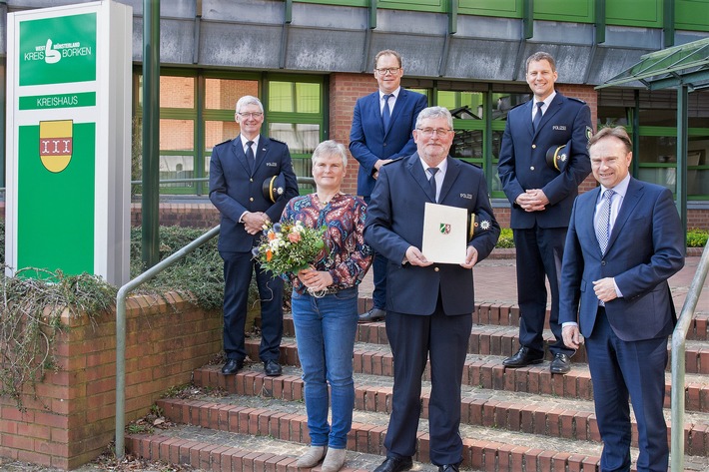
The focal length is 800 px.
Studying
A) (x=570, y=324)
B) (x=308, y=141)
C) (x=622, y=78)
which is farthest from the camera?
(x=308, y=141)

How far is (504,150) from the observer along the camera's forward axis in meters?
5.55

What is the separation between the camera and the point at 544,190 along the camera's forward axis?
522cm

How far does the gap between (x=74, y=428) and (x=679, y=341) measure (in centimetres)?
376

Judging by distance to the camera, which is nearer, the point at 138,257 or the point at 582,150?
the point at 582,150

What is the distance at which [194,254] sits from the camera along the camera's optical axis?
7594 mm

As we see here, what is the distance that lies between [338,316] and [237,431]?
57.9 inches

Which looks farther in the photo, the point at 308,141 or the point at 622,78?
the point at 308,141

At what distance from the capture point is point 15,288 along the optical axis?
553 centimetres

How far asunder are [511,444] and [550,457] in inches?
12.0

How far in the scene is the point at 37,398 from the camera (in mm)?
5293

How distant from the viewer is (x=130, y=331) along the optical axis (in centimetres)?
561

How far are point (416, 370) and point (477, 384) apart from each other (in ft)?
3.97

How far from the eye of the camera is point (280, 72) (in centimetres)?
1434

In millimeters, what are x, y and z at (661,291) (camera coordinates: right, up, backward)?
(1540, -280, -3998)

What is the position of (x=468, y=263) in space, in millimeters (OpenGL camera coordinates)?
(629, -154, -4383)

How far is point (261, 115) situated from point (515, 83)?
33.3 feet

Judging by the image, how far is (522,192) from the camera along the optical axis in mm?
5359

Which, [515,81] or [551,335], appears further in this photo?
[515,81]

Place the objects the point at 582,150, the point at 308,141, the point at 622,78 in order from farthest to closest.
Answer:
the point at 308,141, the point at 622,78, the point at 582,150

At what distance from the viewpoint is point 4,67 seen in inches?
521

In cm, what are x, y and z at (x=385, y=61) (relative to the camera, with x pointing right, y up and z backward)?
(24, 131, -600)

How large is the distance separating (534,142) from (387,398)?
2.01 meters
